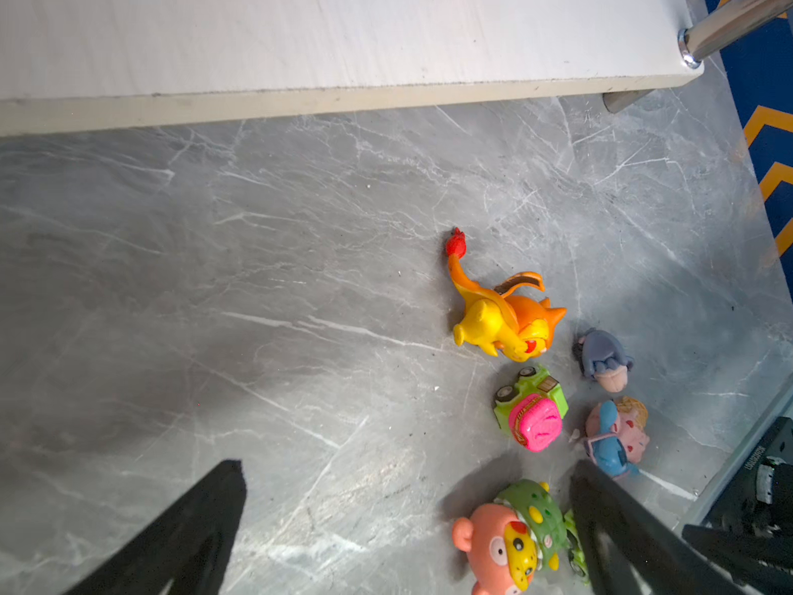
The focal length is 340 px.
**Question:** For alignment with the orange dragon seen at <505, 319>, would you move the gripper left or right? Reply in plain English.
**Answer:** That's right.

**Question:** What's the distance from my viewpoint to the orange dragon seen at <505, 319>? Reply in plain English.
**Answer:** About 19.5 cm from the camera.

